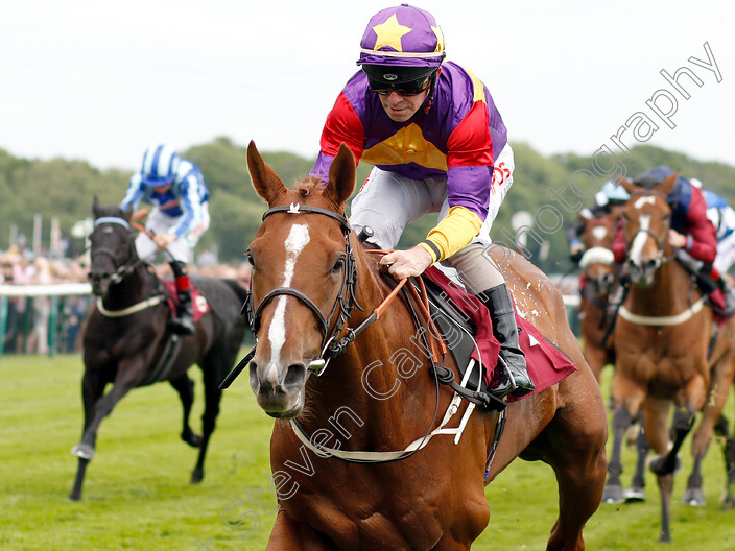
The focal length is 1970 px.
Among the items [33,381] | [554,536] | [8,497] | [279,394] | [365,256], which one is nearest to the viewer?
[279,394]

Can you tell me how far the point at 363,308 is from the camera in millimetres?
6035

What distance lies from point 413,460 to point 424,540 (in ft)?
0.84

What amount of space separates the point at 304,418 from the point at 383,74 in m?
1.21

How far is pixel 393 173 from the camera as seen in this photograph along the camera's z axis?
320 inches

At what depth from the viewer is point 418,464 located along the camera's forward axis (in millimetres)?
6386

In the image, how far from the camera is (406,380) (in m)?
6.58

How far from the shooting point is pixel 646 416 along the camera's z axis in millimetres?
14591

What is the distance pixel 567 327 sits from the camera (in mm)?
9347

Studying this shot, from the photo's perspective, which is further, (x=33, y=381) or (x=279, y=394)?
(x=33, y=381)

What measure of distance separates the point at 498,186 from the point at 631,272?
5.89 m

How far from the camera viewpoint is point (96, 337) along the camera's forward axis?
50.0 ft

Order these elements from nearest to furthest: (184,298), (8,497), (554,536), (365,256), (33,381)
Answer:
1. (365,256)
2. (554,536)
3. (8,497)
4. (184,298)
5. (33,381)

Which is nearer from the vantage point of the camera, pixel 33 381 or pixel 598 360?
pixel 598 360

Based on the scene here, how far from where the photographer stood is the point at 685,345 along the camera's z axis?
47.7ft

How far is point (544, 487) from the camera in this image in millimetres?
16086

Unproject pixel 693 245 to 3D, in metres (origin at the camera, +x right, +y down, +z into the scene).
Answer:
(2.47, -0.23, 14.89)

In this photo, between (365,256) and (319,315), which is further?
(365,256)

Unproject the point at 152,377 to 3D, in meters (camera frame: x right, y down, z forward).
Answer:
(-1.75, 0.83, 16.03)

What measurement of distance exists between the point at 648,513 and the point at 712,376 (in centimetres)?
223

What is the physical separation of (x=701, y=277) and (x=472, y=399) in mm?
8679

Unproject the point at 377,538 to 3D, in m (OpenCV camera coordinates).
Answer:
(0.03, 0.84, 6.27)

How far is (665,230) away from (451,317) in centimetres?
742
